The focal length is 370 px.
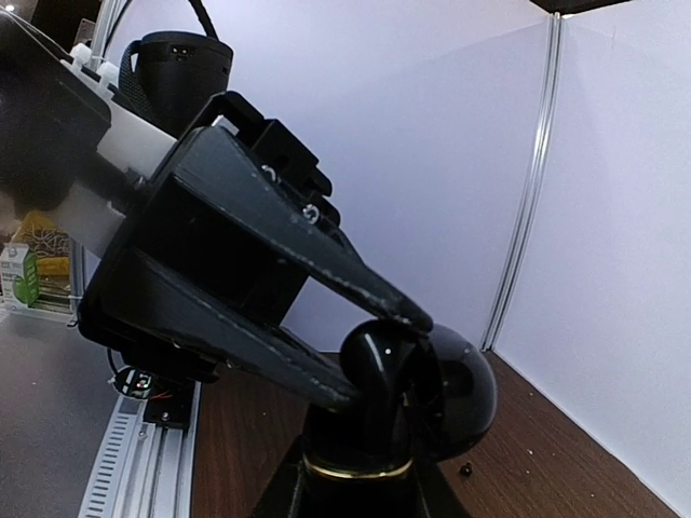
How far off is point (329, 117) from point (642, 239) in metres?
0.656

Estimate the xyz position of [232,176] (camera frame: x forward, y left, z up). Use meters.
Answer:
(0.088, 0.030, 0.020)

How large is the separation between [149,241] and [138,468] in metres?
0.416

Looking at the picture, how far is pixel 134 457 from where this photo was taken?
0.360 metres

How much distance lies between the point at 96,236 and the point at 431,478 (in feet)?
0.400

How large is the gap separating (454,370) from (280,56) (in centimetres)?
69.0

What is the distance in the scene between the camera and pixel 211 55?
0.530 feet

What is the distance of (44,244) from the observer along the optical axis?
28.06 inches

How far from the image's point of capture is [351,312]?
2.592ft

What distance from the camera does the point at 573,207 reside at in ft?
2.380

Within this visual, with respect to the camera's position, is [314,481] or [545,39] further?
[545,39]

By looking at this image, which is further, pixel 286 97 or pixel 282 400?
pixel 286 97

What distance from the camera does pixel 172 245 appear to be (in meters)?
0.100

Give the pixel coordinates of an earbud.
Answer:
(373, 355)

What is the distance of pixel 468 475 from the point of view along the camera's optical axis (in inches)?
17.79

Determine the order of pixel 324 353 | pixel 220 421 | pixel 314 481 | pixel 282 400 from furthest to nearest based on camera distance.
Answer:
pixel 324 353 > pixel 282 400 > pixel 220 421 > pixel 314 481

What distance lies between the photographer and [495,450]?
512mm

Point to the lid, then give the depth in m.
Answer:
(462,393), 0.073 m

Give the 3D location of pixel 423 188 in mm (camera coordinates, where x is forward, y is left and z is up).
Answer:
(773, -158, 148)
